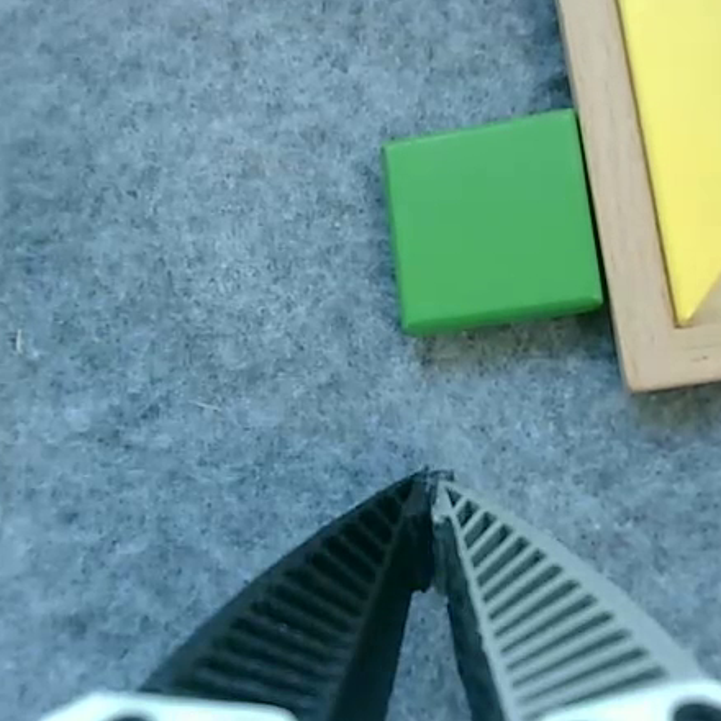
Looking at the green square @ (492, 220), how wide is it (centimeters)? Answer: 3.3 centimeters
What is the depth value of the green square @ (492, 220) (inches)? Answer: 4.9 inches
